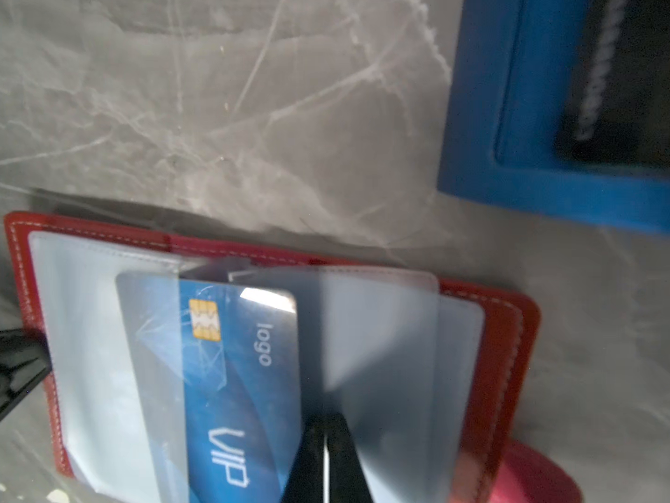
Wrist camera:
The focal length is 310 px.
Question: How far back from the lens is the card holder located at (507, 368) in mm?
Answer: 83

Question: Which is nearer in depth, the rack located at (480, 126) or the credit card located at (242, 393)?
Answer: rack

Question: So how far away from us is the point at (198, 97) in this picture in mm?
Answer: 83

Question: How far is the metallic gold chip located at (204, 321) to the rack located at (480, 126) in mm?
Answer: 80

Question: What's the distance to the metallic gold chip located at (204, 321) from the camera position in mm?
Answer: 87

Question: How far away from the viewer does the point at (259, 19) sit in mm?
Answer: 77

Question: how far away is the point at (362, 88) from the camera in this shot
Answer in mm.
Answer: 77

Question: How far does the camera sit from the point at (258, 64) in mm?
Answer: 79

